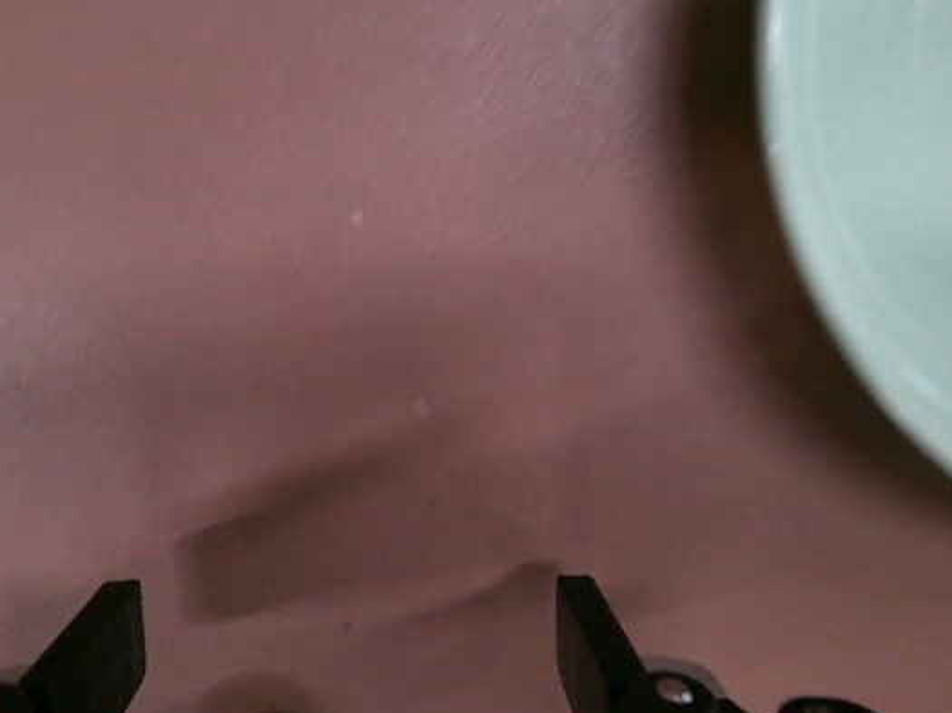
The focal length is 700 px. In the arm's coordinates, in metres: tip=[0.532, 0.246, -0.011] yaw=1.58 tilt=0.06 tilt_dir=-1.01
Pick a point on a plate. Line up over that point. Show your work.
Plate: pixel (865, 22)
Spot straight below the gripper: (349, 590)
Offset right in the image ≈ 0.100 m
Offset up in the image ≈ 0.120 m
Image right, in the arm's axes = (cos(yaw), sin(yaw)) = (cos(1.58), sin(1.58)) = (-0.009, 1.000)
Image up, in the arm's axes = (-sin(yaw), cos(yaw)) = (-1.000, -0.009)
Move = offset right × image right + offset up × image up = 0.100 × (-0.009, 1.000) + 0.120 × (-1.000, -0.009) = (-0.121, 0.099) m
New position = tip + move = (0.532, 0.246) + (-0.121, 0.099) = (0.411, 0.345) m
Length of the move = √((-0.121)² + 0.099²) = 0.156 m
Already lined up (within 0.02 m)? 0.156 ≥ 0.02, so no
